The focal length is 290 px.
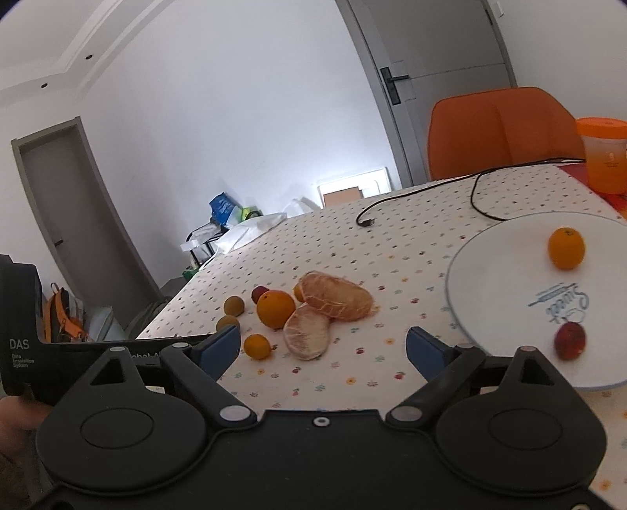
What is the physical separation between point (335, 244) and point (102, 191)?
2764 millimetres

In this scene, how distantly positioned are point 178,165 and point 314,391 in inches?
90.15

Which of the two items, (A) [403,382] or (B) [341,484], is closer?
(B) [341,484]

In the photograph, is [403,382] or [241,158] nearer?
[403,382]

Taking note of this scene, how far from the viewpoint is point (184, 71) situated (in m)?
1.615

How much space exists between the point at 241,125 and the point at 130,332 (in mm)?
1994

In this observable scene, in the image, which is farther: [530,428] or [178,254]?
[178,254]

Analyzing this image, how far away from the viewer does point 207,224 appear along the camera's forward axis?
6.896ft

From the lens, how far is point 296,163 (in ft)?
6.029

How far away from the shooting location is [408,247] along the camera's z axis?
35.1cm

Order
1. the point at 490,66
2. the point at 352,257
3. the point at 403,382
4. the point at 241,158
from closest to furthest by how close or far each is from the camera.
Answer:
the point at 403,382 < the point at 352,257 < the point at 490,66 < the point at 241,158

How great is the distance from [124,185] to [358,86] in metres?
2.204

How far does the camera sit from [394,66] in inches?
54.04

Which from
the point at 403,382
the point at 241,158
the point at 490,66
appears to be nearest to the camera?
the point at 403,382

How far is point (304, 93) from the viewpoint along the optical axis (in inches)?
62.36

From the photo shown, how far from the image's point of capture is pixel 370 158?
1707mm

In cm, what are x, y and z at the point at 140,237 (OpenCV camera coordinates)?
(-179.9, -21.5, 248.2)

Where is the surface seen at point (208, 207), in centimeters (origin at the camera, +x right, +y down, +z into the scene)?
(-89.7, -40.5, 215.7)

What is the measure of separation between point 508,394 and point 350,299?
0.681 feet

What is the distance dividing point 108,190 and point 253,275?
9.217ft

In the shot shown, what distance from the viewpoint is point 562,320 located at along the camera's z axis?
160 mm

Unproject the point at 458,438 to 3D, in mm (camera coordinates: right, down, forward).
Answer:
(27, 35, 45)

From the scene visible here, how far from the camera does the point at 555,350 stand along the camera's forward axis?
0.471ft
